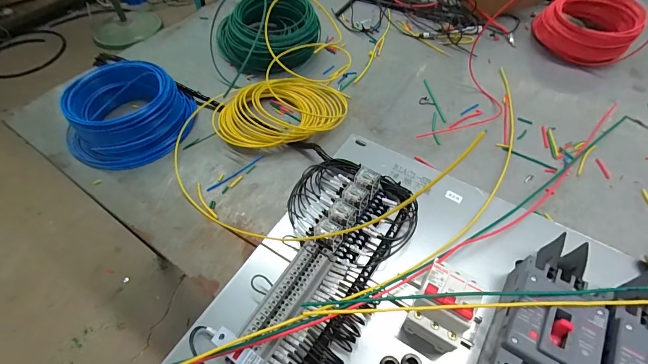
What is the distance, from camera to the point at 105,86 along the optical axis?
598mm

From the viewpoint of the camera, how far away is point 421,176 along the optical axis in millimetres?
492

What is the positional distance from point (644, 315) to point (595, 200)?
0.203 meters

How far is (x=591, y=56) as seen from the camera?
0.663 m

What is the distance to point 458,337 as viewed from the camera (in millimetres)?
323

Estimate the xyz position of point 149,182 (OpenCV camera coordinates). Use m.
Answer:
(-0.277, 0.000, 0.521)

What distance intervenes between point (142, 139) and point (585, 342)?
0.634 metres

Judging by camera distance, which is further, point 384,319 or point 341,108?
point 341,108

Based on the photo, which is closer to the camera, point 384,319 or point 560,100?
point 384,319

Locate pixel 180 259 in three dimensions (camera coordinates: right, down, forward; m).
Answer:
(-0.194, 0.105, 0.444)

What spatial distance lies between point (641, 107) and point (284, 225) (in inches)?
25.80

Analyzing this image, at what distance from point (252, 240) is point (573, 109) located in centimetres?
60.2

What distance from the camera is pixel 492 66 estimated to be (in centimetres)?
66.4

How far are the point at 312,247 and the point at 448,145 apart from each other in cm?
30.9

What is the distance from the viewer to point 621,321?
1.015 feet

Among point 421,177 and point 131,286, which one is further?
point 131,286

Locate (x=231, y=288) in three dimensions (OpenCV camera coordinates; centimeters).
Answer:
(-11.5, 13.3, 40.9)

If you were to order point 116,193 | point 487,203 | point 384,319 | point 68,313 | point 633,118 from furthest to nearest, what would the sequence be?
point 68,313
point 633,118
point 116,193
point 487,203
point 384,319

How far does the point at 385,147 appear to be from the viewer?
54.0 centimetres

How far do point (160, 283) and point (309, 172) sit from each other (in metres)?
0.837

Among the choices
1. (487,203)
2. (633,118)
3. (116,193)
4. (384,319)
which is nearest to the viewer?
(384,319)

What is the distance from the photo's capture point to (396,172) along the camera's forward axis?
1.633 ft

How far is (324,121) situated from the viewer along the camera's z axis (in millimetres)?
580
